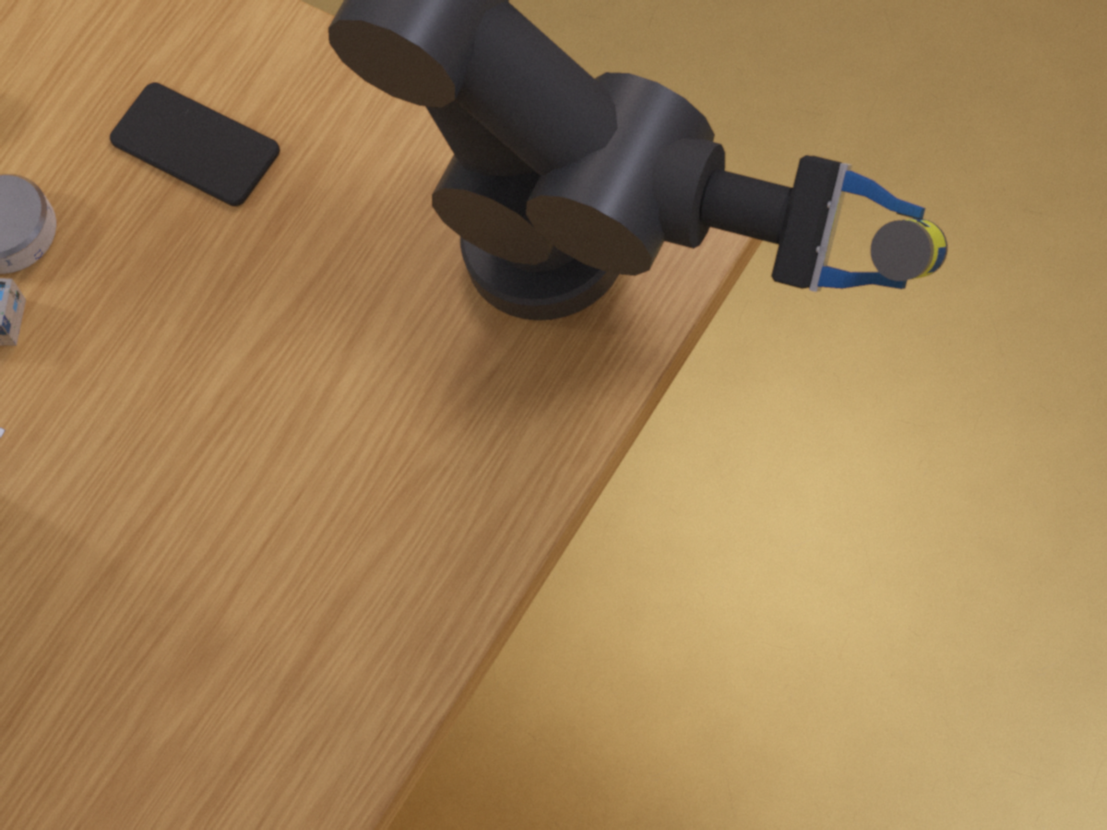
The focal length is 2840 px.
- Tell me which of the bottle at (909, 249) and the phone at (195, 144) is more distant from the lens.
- The phone.
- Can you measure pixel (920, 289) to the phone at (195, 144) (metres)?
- 1.02 meters.
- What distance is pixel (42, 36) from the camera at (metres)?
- 2.58 meters.
